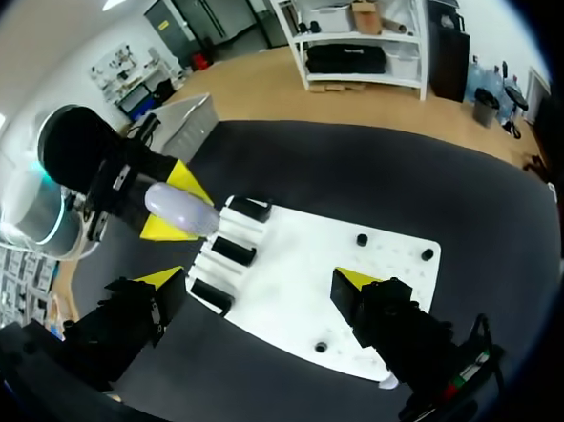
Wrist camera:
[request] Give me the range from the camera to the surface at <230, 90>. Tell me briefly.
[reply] From where the picture was taken, the surface at <230, 90> is about 89.5 inches away.
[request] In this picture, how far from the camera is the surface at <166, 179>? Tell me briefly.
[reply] The surface at <166, 179> has a depth from the camera of 5.5 inches.
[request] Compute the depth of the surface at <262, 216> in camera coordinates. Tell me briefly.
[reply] In camera coordinates, the surface at <262, 216> has a depth of 9.9 inches.
